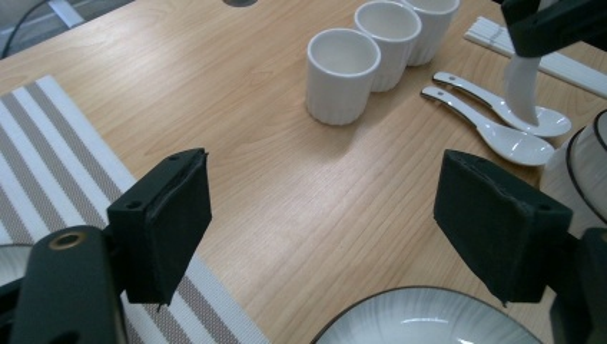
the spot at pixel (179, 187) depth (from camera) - 3.3 in
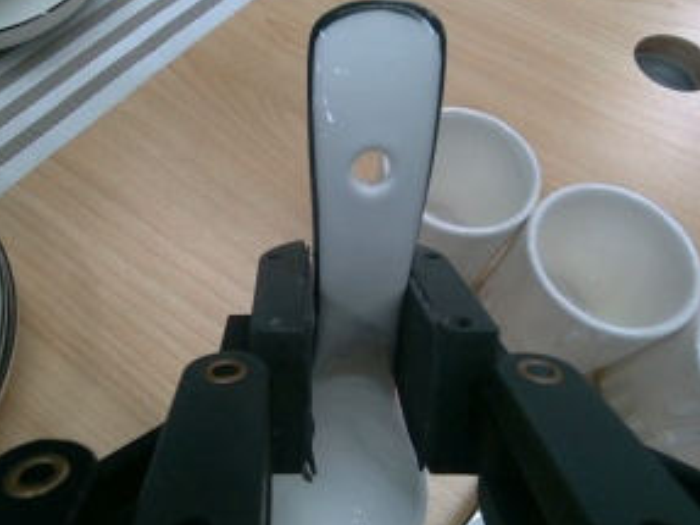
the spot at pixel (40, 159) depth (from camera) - 10.7 in
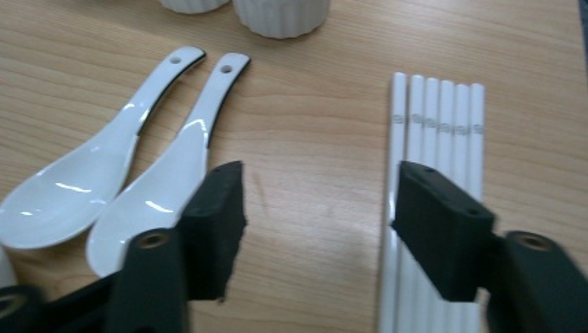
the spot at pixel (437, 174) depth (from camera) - 3.4 in
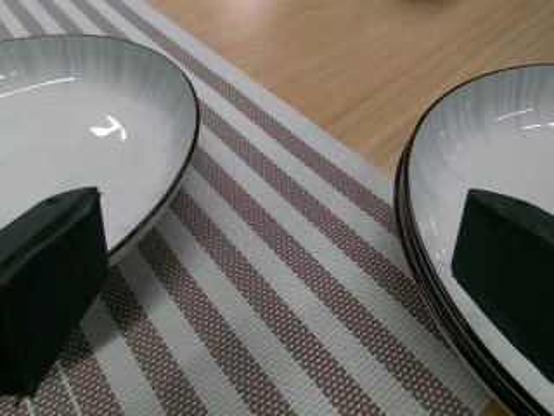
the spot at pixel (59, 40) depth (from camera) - 8.2 in
